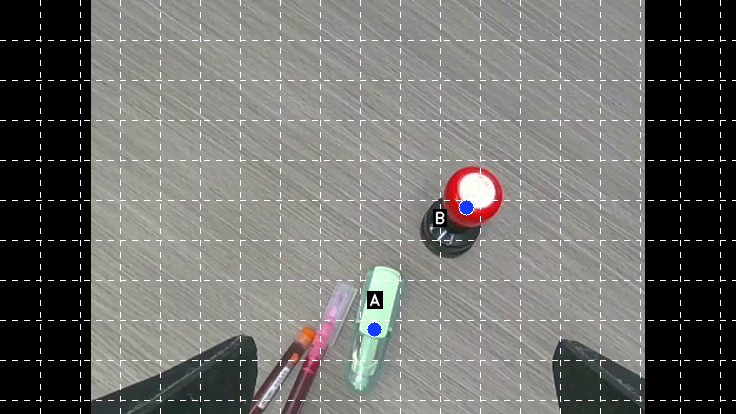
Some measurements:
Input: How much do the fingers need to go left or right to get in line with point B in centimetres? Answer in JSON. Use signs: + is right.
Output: {"right_cm": 3.4}
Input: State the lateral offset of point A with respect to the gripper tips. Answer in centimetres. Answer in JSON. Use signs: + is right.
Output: {"right_cm": -2.2}
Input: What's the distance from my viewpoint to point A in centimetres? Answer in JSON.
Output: {"result_cm": 34.3}
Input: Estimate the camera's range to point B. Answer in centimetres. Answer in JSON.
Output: {"result_cm": 30.9}
